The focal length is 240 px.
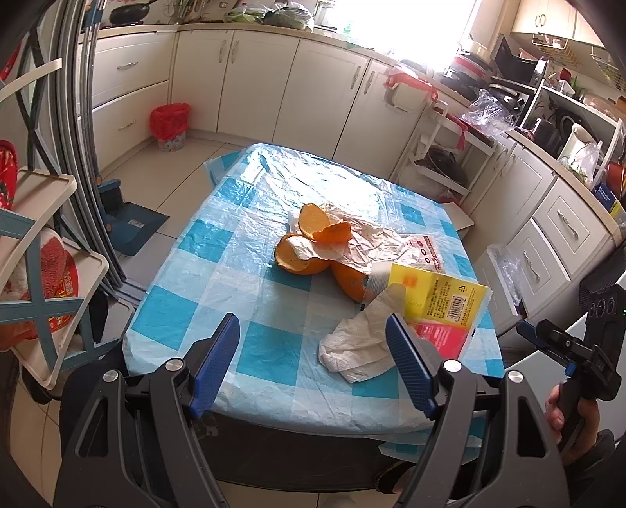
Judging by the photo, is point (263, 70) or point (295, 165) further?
point (263, 70)

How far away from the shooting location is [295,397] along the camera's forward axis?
7.45 inches

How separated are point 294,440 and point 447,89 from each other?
1617 mm

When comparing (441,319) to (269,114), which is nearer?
(441,319)

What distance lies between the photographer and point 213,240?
0.284m

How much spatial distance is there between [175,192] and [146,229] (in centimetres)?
28.9

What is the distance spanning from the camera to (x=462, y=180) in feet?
3.560

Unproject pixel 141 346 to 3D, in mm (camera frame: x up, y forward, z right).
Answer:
(-85, 170, -156)

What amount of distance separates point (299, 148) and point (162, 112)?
0.840 meters

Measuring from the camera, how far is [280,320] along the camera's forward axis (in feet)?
0.793

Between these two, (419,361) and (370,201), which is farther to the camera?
(370,201)

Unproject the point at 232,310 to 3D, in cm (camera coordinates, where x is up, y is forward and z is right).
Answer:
(-5.7, 23.2, -8.0)

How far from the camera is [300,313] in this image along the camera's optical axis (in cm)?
25.4

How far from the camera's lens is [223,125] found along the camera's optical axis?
1.242m

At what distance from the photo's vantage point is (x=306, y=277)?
291 mm

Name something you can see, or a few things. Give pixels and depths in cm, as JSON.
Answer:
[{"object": "blue-and-white checked tablecloth", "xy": [203, 242], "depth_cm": 27.5}, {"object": "yellow-and-red wrapper", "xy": [442, 305], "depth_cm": 22.0}, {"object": "dustpan", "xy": [129, 222], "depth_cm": 71.5}, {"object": "red-lined bin", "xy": [170, 125], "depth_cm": 102.1}, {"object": "crumpled tissue", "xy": [360, 344], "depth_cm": 23.4}]

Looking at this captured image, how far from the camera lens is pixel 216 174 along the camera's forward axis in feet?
1.802

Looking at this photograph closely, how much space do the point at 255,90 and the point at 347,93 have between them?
1.639ft
